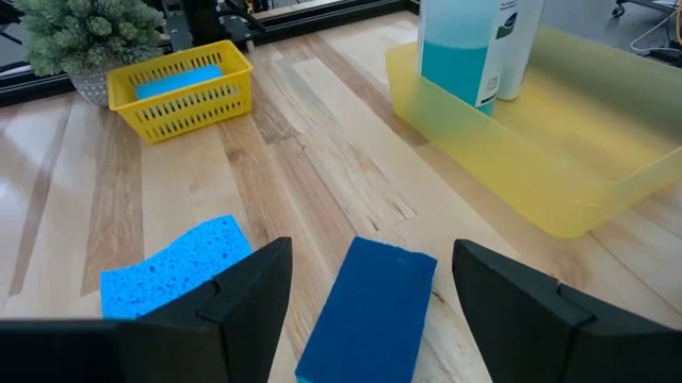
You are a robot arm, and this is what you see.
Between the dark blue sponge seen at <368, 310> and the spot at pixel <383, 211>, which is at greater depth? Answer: The spot at pixel <383, 211>
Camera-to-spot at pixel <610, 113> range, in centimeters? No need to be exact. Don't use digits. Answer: Thirty-seven centimetres
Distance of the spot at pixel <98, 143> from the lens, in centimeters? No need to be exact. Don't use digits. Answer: Forty-one centimetres
